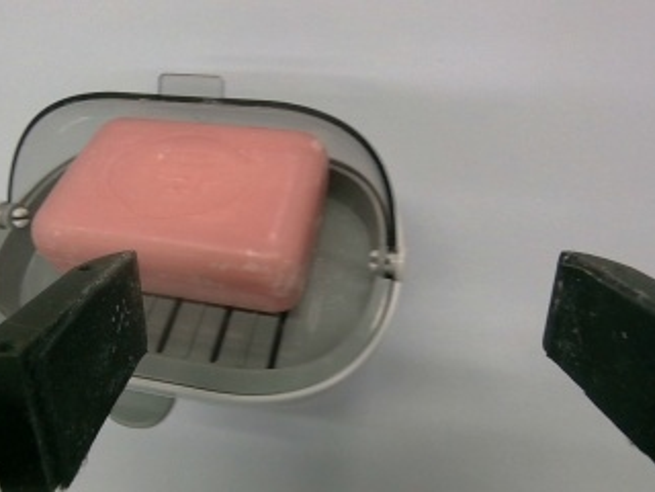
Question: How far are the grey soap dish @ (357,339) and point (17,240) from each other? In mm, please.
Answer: 118 mm

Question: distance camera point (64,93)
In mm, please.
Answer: 207 mm

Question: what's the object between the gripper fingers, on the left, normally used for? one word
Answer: Washing

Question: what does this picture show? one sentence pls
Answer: A pink bar of soap sits in an open grey soap dish on a pale surface, with two dark gripper fingers at the edges of the view.

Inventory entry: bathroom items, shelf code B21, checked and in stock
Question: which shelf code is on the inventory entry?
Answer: Shelf code B21

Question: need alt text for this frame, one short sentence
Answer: Pink soap bar in an open grey soap dish, seen between dark gripper fingers.

